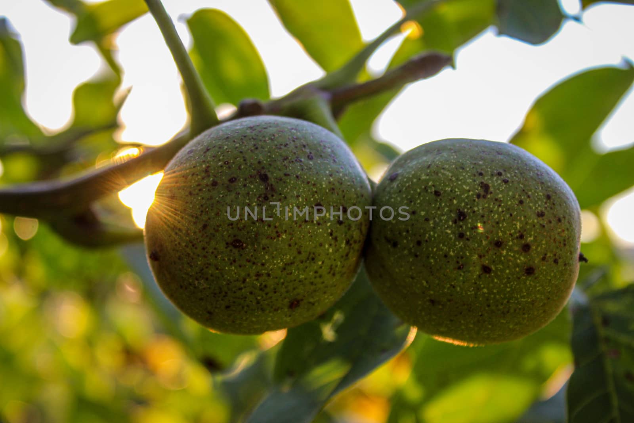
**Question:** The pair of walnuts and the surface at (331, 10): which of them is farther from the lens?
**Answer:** surface at (331, 10)

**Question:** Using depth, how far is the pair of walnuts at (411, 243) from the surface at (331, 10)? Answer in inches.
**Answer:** 3.9

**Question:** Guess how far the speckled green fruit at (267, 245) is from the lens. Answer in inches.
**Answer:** 6.8

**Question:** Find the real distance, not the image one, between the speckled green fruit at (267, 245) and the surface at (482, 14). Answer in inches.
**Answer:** 4.7

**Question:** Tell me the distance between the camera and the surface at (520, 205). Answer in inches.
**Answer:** 6.9

